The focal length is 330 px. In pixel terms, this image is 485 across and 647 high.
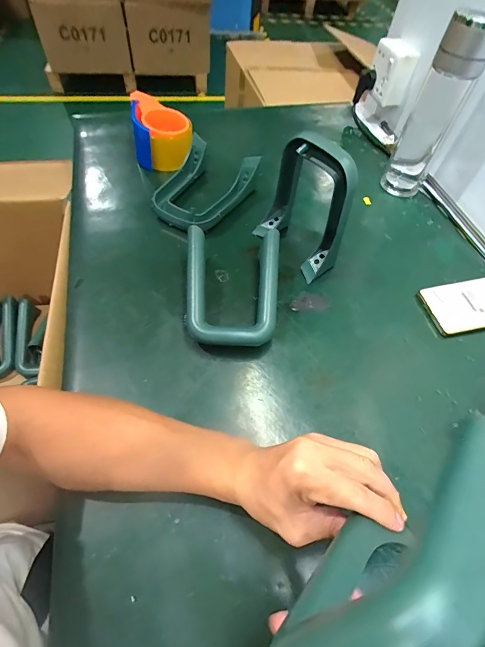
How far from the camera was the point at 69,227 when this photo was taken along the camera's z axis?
0.491 m

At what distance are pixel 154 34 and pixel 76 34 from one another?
1.406ft

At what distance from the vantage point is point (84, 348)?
390 millimetres

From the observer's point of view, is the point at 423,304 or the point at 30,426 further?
the point at 423,304

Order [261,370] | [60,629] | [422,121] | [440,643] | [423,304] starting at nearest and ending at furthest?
1. [440,643]
2. [60,629]
3. [261,370]
4. [423,304]
5. [422,121]

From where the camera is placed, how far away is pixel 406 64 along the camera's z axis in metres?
0.613

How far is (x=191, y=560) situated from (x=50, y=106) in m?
2.526

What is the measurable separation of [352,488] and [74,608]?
9.65 inches

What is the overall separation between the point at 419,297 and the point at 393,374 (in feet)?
0.439

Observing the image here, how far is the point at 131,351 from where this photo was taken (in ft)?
1.289

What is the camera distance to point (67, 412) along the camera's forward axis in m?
0.285

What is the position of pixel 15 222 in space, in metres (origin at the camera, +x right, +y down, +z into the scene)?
(-0.359, -0.160, 0.527)

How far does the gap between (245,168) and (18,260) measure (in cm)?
43.1

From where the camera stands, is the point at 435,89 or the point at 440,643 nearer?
the point at 440,643

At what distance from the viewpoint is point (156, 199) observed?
52.4 cm

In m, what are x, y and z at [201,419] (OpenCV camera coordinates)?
(-0.045, 0.103, 0.358)

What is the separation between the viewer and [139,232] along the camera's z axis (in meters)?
0.520

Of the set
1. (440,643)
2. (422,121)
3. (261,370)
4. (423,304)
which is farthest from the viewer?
(422,121)

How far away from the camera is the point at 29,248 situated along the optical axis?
0.576m

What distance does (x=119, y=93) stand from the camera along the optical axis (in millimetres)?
1959

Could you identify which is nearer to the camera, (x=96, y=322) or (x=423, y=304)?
(x=96, y=322)

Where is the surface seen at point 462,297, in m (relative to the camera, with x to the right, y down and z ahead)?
(0.302, -0.036, 0.457)

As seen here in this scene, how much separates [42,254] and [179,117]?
0.345m
